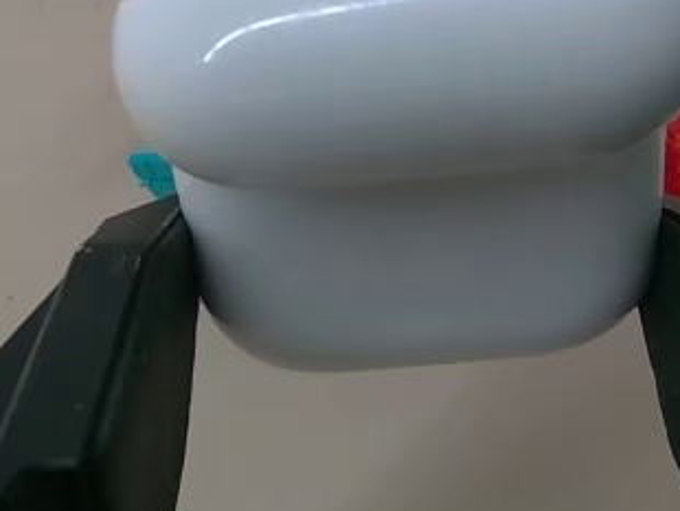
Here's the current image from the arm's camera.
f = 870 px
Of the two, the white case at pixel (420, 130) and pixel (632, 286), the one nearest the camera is the white case at pixel (420, 130).
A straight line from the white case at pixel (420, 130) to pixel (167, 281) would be 30 mm long.
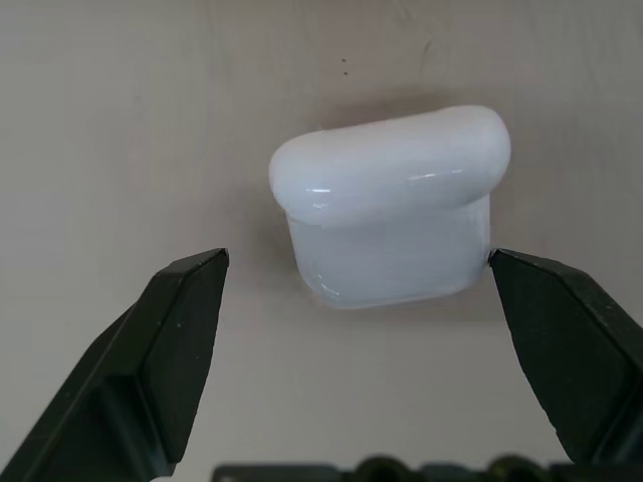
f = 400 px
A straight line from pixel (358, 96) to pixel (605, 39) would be 57 mm long.
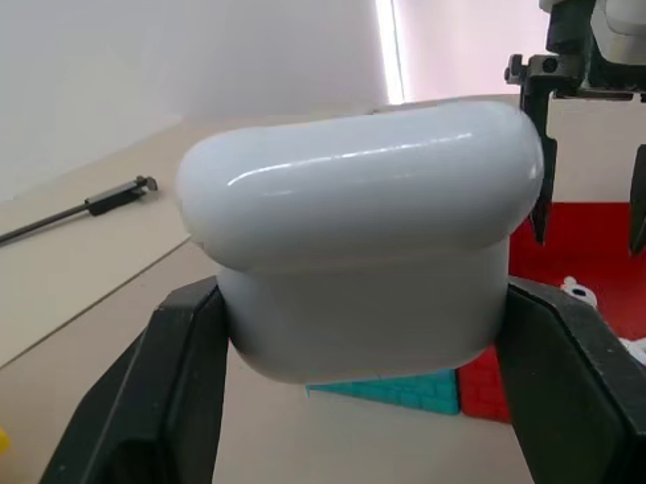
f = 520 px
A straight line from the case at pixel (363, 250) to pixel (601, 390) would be 34 mm long.
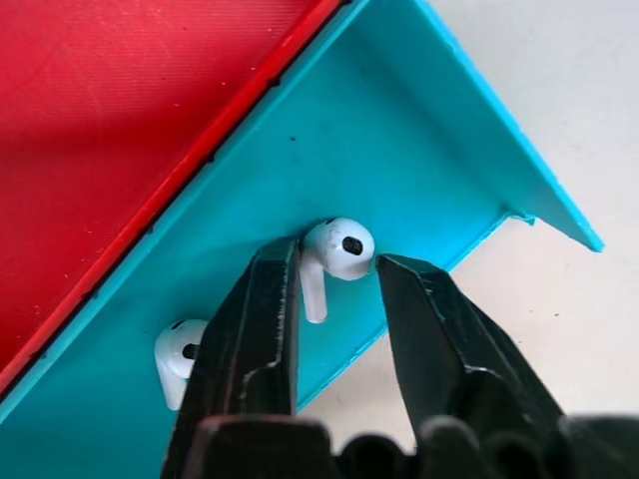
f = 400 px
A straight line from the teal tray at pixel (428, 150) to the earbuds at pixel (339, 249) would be 35 mm long.
